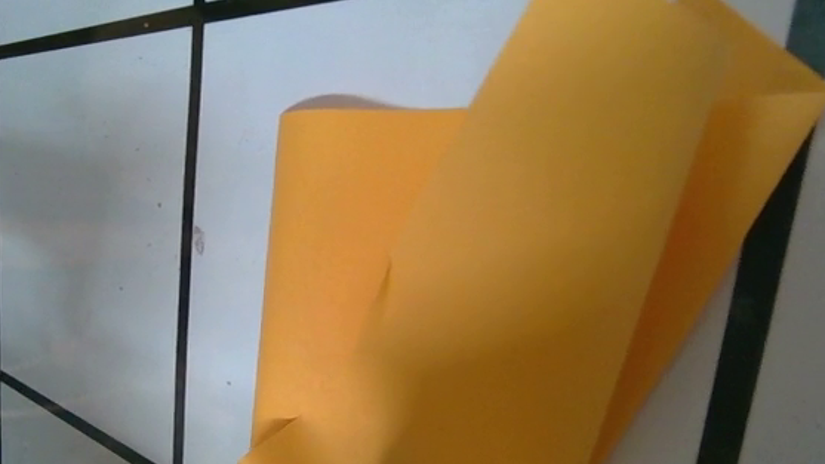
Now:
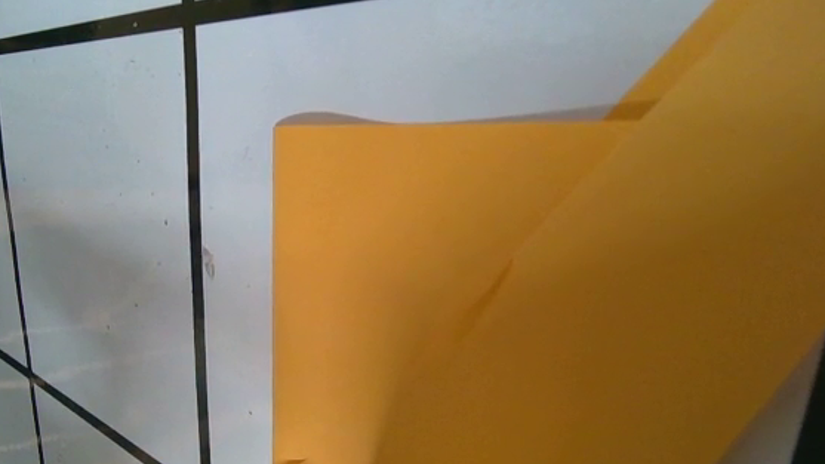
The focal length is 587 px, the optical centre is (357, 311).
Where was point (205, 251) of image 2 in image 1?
[196, 229]
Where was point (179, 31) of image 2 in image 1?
[189, 29]
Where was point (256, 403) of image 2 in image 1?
[235, 373]
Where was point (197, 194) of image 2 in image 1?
[193, 176]
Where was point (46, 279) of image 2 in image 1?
[28, 272]
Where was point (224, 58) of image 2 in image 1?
[229, 51]
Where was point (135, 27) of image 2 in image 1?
[146, 27]
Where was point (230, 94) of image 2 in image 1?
[232, 82]
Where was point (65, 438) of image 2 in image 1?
[29, 435]
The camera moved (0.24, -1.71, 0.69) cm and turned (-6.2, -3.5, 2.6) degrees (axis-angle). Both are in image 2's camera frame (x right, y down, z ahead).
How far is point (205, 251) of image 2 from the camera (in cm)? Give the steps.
Same point in image 1: (196, 229)
Lens distortion: small
Corrected for the turn = (196, 229) rotated by (6.2, 3.5, -2.6) degrees = (226, 171)
Parallax in y = 171 - 251 = -80 px
Pixels from centre = 171 - 311 = -140 px
Depth = (focal length * move down - pixels from centre * move ahead) / parallax = (587 * (-1.71) - (-140) * 0.69) / (-80) = (-1003.77 - (-96.6)) / (-80) = -907.17 / (-80) = 11.3 cm
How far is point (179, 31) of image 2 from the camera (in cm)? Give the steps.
Same point in image 1: (189, 29)
Lens distortion: small
Corrected for the turn = (189, 29) rotated by (6.2, 3.5, -2.6) degrees = (204, -40)
Parallax in y = -40 - 31 = -71 px
Pixels from centre = -40 - 311 = -351 px
Depth = (focal length * move down - pixels from centre * move ahead) / parallax = (587 * (-1.71) - (-351) * 0.69) / (-71) = (-1003.77 - (-242.19)) / (-71) = -761.58 / (-71) = 10.7 cm
